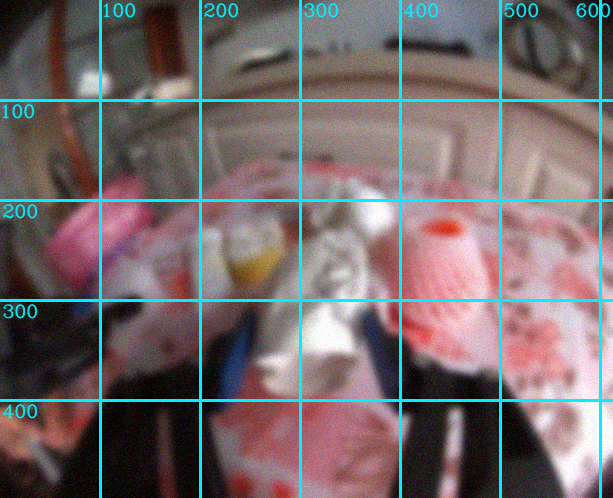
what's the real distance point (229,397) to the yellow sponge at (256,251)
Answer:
about 14.9 centimetres
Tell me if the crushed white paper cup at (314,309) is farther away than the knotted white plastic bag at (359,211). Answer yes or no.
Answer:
no
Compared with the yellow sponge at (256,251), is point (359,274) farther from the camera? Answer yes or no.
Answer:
no
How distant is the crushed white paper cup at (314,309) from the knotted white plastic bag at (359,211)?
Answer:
about 11.2 centimetres
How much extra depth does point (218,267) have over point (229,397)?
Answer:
about 13.5 centimetres
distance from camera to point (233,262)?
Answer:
about 20.4 centimetres
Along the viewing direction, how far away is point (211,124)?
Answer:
about 55.4 centimetres
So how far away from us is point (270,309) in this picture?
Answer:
about 10.2 centimetres
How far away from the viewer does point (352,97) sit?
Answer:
about 34.5 centimetres
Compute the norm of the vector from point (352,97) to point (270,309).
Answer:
about 38.4 centimetres
